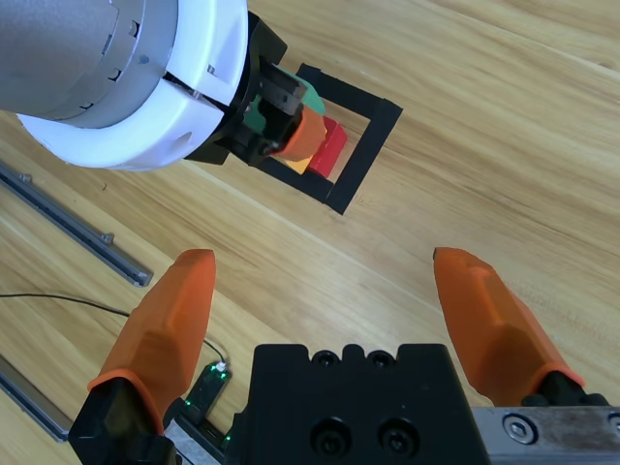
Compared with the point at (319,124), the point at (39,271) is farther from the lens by 0.197 m.
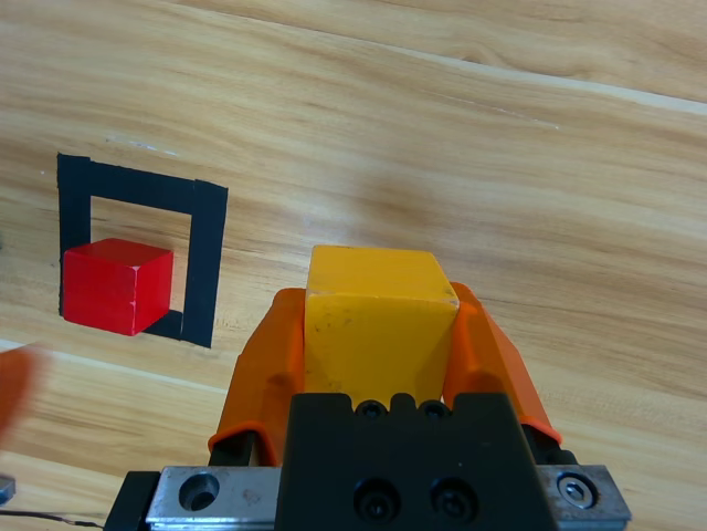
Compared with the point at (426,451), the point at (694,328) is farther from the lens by 0.173 m.
